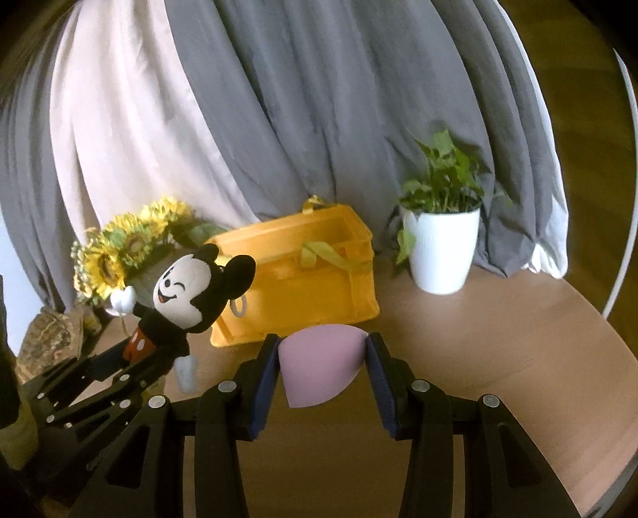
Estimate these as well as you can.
**Tell me the distance from the camera to the yellow crate. (Unit: centimeters)
If something is missing from the image, reply "N/A".**
33.2 cm.

**How much more distant than the spot at pixel 298,458 is the white potted plant at 443,247 in centimeters? If something is missing from the image, reply "N/A".**
13.3 cm.

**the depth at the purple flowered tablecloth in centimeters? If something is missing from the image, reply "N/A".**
N/A

